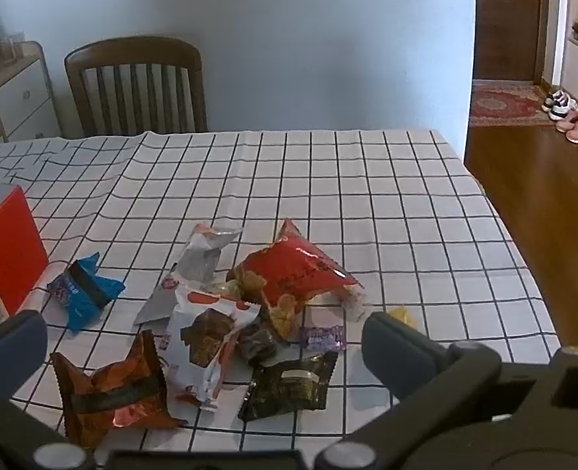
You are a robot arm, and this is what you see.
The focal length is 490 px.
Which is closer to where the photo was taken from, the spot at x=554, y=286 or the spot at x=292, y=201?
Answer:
the spot at x=292, y=201
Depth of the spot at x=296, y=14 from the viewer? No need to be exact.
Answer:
~124 centimeters
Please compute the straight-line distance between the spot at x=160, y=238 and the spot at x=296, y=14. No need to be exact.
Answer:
~92 centimeters
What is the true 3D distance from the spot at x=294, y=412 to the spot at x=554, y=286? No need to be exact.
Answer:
~148 centimeters
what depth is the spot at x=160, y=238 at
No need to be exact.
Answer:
~56 centimeters
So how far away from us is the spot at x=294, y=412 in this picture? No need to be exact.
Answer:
~37 centimeters
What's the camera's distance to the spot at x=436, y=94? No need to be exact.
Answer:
~137 centimeters
